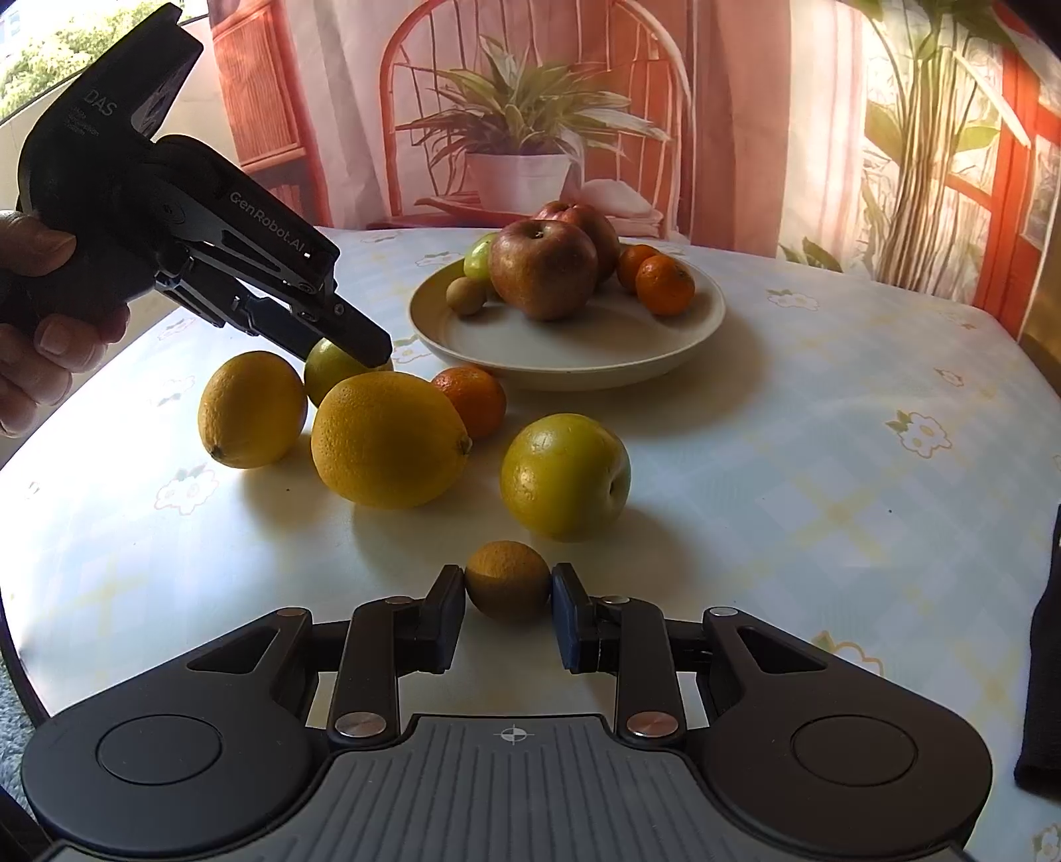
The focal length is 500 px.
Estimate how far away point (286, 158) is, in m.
0.633
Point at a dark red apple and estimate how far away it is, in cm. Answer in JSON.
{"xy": [543, 264], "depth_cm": 26.6}
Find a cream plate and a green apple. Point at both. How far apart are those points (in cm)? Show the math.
Cream plate: pixel (613, 342), depth ≈ 28.5 cm
Green apple: pixel (565, 468), depth ≈ 16.1 cm
Offset across the image ≈ 8.6 cm
Depth offset = 28.5 - 16.1 = 12.4 cm
Straight-line distance = √(offset across the image² + depth offset²) = √(8.6² + 12.4²) = 15.1 cm
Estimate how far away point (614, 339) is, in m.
0.288
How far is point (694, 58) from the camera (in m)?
0.375
